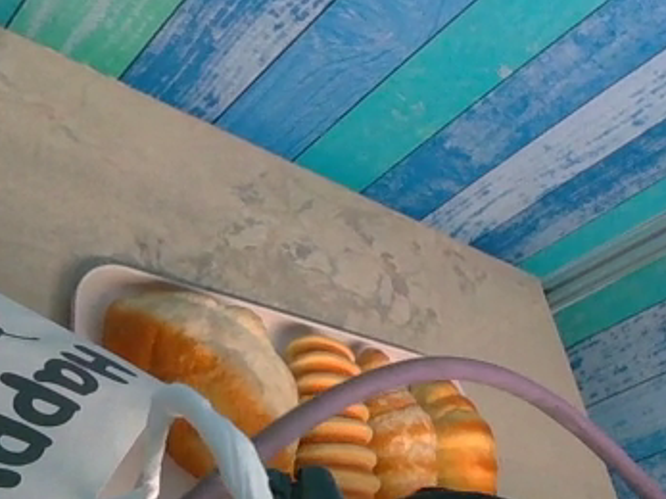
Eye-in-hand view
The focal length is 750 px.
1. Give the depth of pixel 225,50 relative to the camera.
about 59.6 cm
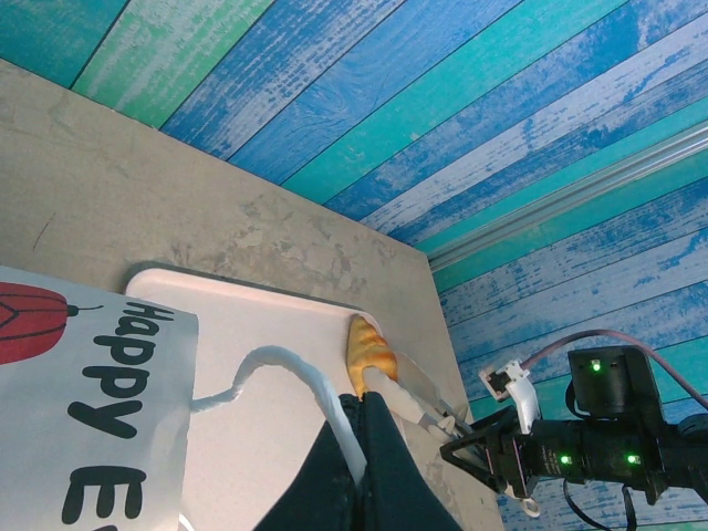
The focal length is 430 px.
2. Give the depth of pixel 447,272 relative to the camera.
about 97.8 cm
